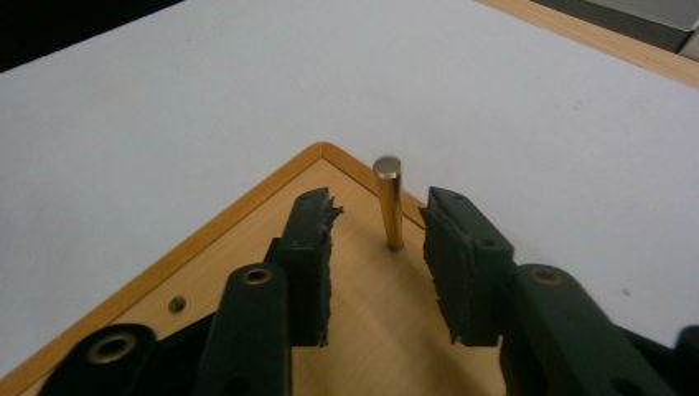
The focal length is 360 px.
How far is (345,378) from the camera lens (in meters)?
0.121

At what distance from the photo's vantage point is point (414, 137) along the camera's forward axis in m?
0.182

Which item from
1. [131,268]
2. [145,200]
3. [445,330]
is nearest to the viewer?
[445,330]

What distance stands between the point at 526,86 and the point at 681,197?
88 millimetres

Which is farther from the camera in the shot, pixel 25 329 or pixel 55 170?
pixel 55 170

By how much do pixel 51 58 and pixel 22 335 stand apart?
20.9cm

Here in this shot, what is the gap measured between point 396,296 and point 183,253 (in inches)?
3.63

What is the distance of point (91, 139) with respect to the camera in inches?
7.99

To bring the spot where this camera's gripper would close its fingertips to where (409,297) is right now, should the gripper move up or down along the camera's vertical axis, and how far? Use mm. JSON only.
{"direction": "down", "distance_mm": 31}

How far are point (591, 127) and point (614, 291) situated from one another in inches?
3.39

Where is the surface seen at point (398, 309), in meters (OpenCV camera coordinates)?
(0.018, 0.041, 0.133)

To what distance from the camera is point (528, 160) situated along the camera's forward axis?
0.167 meters

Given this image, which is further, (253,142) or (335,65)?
(335,65)

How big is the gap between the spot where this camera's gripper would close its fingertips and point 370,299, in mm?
40

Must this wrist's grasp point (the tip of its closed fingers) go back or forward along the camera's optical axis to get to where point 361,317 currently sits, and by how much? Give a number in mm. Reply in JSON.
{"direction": "forward", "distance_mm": 20}

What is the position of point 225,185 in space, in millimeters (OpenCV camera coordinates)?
(-61, -6, 176)

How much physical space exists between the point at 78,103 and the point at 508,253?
261mm

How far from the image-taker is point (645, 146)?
6.56 inches

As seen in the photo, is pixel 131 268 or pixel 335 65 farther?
pixel 335 65

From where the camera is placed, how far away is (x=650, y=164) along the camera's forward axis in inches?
6.30

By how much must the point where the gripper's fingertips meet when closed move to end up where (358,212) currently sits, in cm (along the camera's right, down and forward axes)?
(-0.5, 0.0, 4.7)

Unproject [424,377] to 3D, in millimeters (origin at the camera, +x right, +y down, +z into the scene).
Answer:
(25, 60, 119)

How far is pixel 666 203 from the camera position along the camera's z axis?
14.8 centimetres

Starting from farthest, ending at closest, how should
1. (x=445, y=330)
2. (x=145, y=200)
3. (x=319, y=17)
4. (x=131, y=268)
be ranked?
(x=319, y=17)
(x=145, y=200)
(x=131, y=268)
(x=445, y=330)

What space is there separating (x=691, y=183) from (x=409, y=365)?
0.144 metres

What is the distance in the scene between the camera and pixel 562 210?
15.0cm

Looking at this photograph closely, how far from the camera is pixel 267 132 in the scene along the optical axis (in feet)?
0.637
